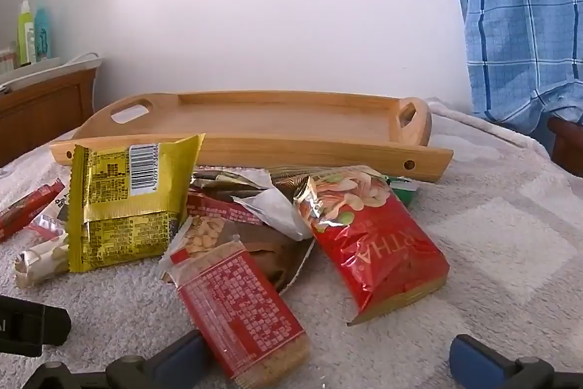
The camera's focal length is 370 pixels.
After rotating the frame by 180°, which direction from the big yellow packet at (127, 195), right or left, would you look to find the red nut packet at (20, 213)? Right.
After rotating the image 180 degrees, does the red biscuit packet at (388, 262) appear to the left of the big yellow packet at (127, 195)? Yes.
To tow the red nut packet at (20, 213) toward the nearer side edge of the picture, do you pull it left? Yes.
